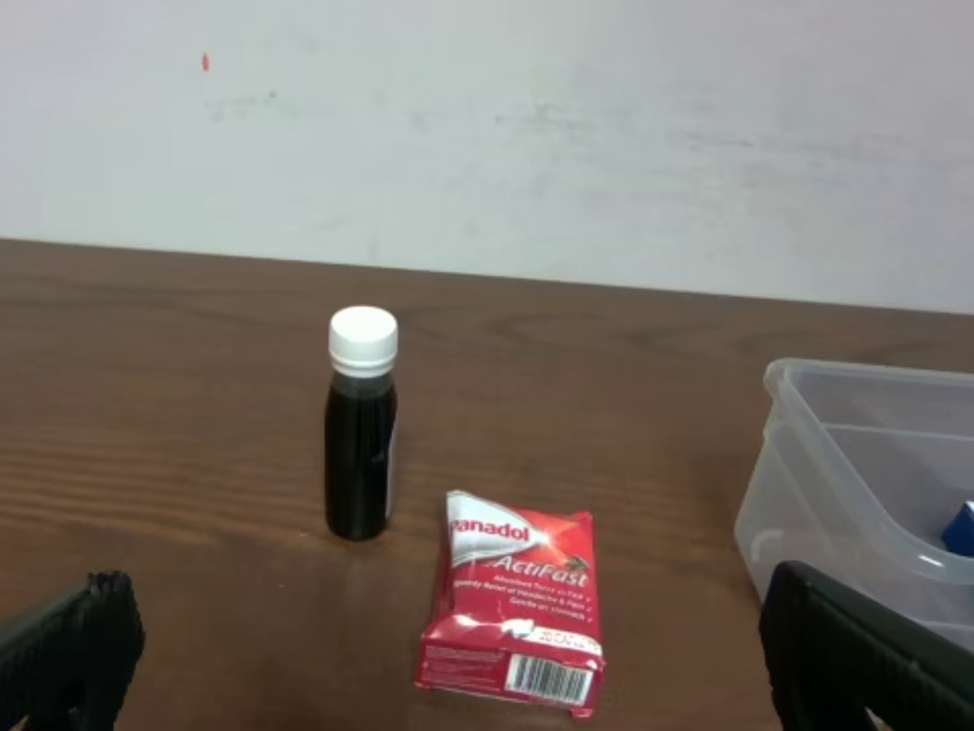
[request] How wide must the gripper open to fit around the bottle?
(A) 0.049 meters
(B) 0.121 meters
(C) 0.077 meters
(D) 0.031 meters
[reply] D
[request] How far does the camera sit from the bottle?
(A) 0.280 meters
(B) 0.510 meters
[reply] A
